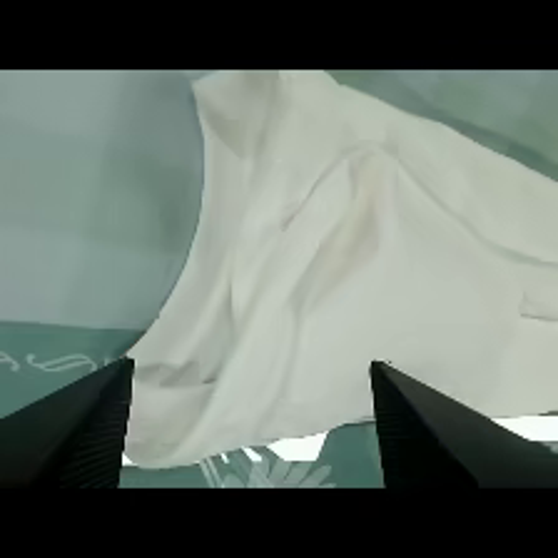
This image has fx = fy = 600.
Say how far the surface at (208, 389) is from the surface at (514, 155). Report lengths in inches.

9.2 inches

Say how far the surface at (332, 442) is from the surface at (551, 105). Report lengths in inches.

9.9 inches

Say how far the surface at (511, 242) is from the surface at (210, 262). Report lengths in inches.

8.9 inches

